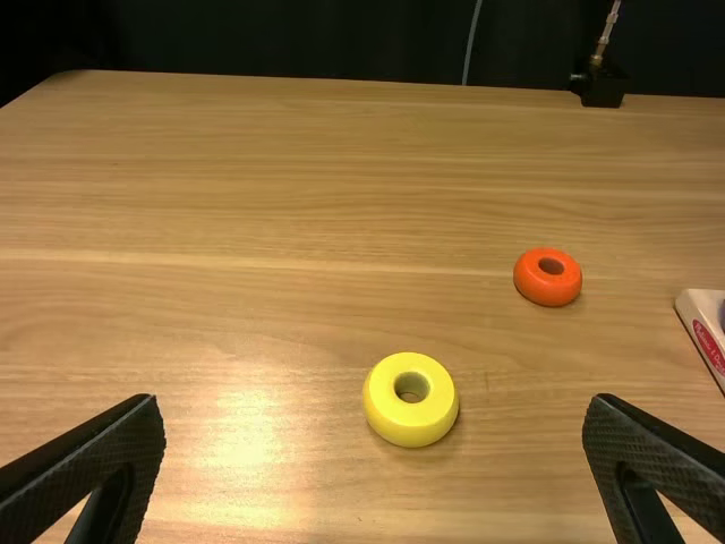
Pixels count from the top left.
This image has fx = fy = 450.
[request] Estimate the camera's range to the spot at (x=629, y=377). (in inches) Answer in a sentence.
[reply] The range from the camera to the spot at (x=629, y=377) is 9.9 inches.
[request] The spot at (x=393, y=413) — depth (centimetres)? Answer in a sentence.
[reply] In this image, the depth of the spot at (x=393, y=413) is roughly 21.0 centimetres.
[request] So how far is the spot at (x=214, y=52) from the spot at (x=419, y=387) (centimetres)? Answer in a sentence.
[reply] The spot at (x=419, y=387) lies at a distance from the spot at (x=214, y=52) of about 53.2 centimetres.
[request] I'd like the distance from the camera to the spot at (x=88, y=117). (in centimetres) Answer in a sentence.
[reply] The spot at (x=88, y=117) appears at a camera distance of 47.5 centimetres.
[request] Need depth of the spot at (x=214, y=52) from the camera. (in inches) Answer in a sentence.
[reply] The distance between the lens and the spot at (x=214, y=52) is 22.4 inches.
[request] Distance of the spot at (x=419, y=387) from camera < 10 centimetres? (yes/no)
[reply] No
